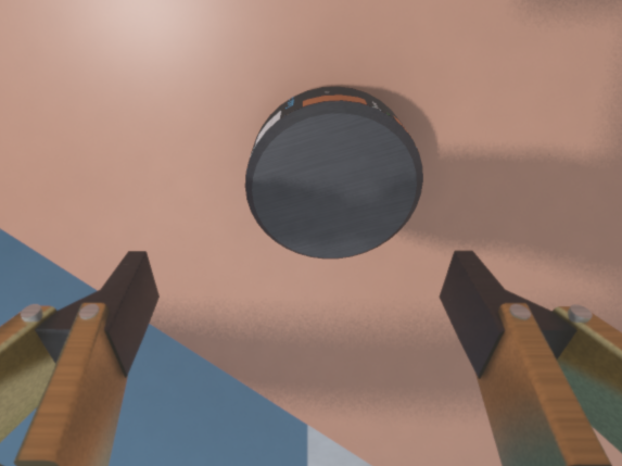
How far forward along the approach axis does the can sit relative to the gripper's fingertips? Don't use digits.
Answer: Six centimetres.
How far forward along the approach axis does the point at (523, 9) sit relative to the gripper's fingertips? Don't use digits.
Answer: Nine centimetres.
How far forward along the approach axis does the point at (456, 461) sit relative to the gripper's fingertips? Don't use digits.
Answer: Eight centimetres.
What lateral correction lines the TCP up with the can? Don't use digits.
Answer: Two centimetres to the right.
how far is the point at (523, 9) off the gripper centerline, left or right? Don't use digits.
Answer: Ten centimetres to the right.
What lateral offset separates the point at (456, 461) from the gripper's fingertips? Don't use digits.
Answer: Seventeen centimetres to the right.
